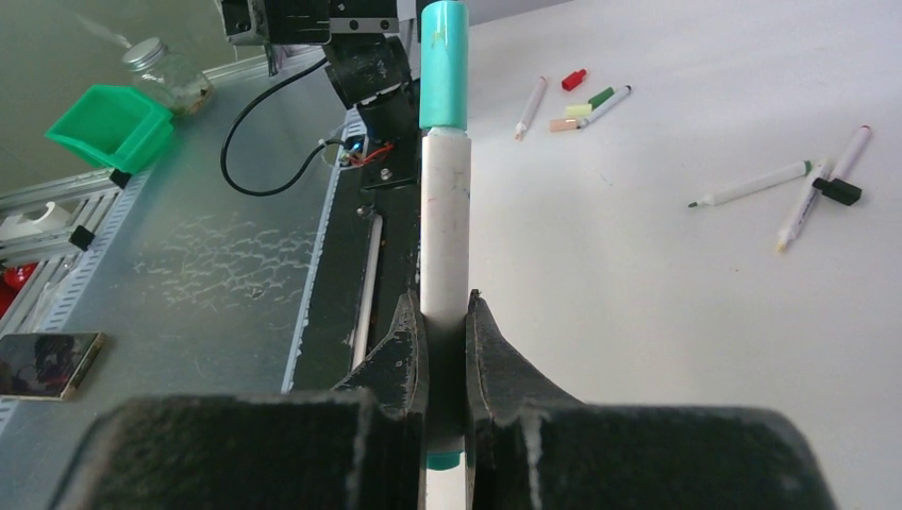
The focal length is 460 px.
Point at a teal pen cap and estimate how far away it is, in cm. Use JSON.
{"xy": [445, 65], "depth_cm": 11.0}
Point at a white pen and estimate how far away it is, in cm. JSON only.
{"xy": [445, 222], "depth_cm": 11.7}
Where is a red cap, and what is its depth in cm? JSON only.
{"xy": [574, 79], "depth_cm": 56.6}
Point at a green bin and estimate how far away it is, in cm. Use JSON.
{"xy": [106, 122], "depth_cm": 77.3}
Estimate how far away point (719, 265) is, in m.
0.38
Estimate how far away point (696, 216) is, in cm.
41.7
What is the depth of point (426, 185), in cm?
11.8
